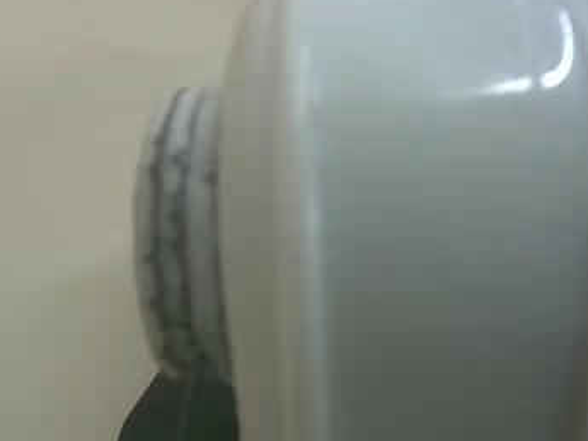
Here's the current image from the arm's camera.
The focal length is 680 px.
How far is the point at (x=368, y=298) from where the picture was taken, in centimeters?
5.3 cm
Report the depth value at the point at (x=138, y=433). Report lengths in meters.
0.064 m
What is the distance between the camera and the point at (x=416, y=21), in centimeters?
6.3 cm
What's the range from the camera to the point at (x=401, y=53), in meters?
0.060 m
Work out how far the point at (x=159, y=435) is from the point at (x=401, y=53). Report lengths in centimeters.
4.1 cm
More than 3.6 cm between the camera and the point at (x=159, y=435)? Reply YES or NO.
YES
